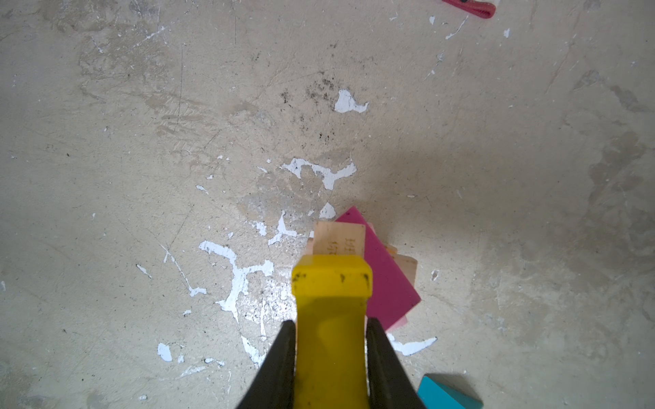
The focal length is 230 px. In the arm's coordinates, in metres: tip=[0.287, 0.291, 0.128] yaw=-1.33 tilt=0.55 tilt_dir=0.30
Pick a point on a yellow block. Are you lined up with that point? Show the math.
Yellow block: at (331, 283)
Going straight down, the gripper lands at: (324, 335)
Offset right in the image: about 0.004 m
Offset up in the image: about 0.023 m
Image right, in the arm's axes = (cos(yaw), sin(yaw)) = (cos(-1.33), sin(-1.33)) = (0.238, -0.971)
Image up, in the arm's axes = (-sin(yaw), cos(yaw)) = (0.971, 0.238)
Move = offset right * image right + offset up * image up = 0.004 * (0.238, -0.971) + 0.023 * (0.971, 0.238) = (0.023, 0.002) m
New position = tip + move = (0.287, 0.291) + (0.023, 0.002) = (0.310, 0.293) m
Length of the move = sqrt(0.023^2 + 0.002^2) = 0.023 m
Lined up (within 0.02 m)? 0.023 >= 0.02, so no
